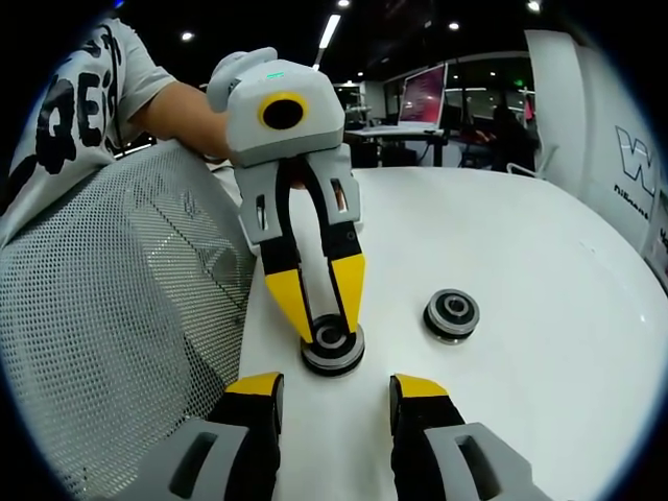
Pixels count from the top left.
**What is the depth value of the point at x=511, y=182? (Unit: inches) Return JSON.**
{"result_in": 20.0}

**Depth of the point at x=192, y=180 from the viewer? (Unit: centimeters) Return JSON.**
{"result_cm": 20.4}

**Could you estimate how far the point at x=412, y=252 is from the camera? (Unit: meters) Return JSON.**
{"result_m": 0.235}

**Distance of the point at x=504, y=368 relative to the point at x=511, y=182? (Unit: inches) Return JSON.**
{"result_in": 27.2}

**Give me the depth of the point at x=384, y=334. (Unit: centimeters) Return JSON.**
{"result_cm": 15.5}

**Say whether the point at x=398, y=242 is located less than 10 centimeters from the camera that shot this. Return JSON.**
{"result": false}

